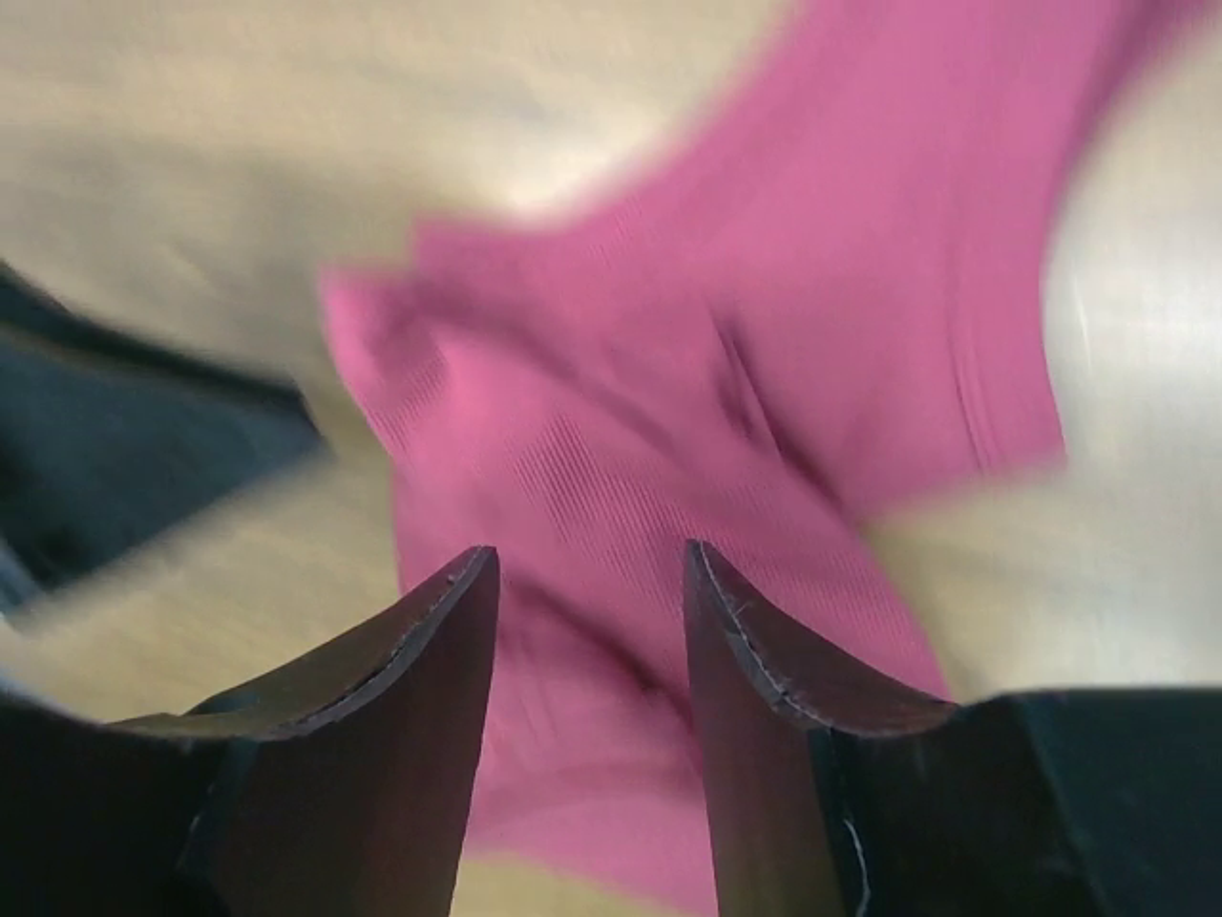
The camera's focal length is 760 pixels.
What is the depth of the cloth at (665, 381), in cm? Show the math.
Physical span ≈ 21.0 cm
Edges: (324, 286), (984, 471)
Span in the image = sqrt((984 - 324)^2 + (471 - 286)^2) = 685 px
Depth = focal length * physical span / span in the image = 760 * 21.0 / 685 = 23.3 cm
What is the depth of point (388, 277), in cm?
26.3
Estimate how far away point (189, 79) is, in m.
0.289
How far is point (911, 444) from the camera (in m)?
0.204
